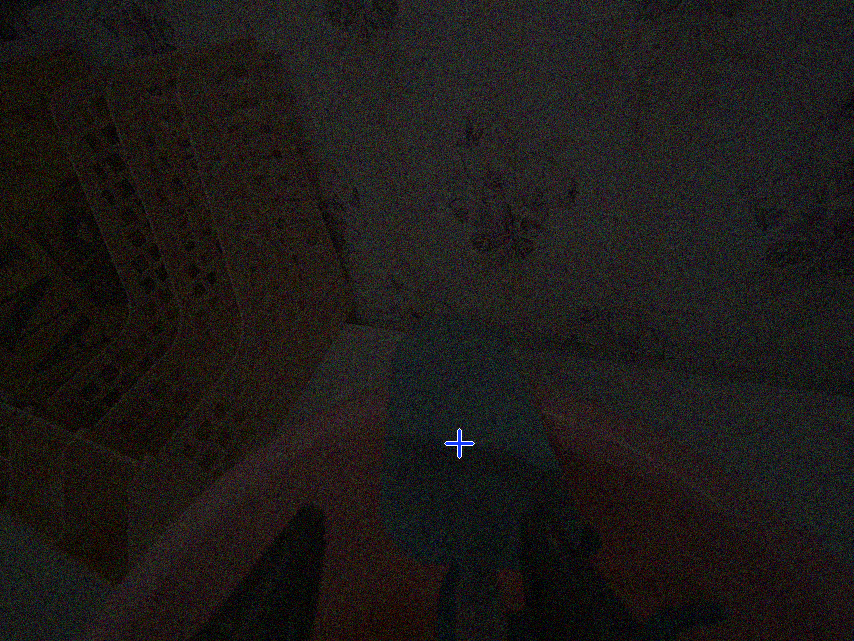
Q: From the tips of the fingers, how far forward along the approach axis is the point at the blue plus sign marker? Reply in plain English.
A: About 1.5 inches, forward only.
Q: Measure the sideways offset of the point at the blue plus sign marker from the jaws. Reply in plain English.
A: From here, 0.6 inches right.
